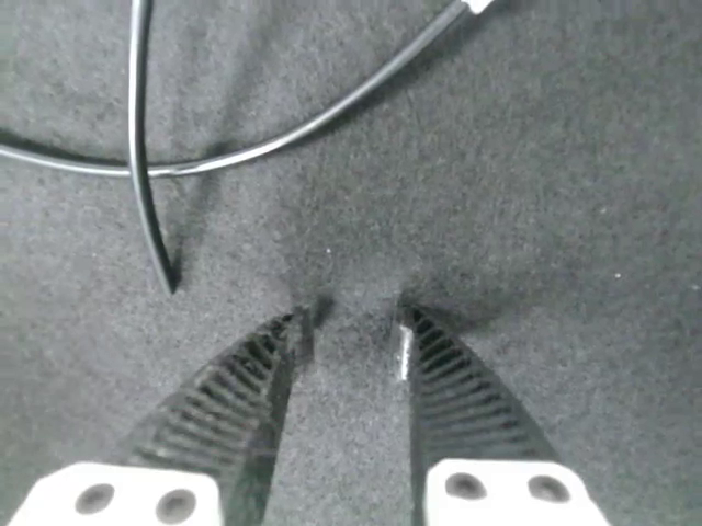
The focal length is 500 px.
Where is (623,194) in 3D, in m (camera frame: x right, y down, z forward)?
(0.058, -0.013, 0.104)

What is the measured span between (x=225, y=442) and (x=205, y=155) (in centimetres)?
6.4

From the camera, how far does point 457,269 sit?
11.3 cm

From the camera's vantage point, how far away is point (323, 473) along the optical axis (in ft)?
0.44

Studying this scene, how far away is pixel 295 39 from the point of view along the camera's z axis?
0.10 meters

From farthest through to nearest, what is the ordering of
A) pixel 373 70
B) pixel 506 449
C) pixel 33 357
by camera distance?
1. pixel 33 357
2. pixel 373 70
3. pixel 506 449

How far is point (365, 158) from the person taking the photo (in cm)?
10.9

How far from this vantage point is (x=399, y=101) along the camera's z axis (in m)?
0.10

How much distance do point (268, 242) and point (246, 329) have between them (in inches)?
0.94

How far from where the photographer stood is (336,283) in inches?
4.67

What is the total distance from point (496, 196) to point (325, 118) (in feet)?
0.13

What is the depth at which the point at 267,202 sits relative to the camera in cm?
11.5

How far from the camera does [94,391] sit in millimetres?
138

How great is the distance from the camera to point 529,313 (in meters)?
0.11

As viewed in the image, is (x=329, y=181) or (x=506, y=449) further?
(x=329, y=181)

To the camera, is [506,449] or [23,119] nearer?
[506,449]

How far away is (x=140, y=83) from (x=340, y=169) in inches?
1.70

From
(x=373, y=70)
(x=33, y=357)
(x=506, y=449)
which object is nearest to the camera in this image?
(x=506, y=449)

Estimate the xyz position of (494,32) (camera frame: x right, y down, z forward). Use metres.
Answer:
(0.030, -0.044, 0.099)

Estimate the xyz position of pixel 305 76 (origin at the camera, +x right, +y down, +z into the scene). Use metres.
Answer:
(-0.008, -0.038, 0.106)

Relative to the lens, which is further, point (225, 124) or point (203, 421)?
point (225, 124)

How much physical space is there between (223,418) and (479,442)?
0.04 metres
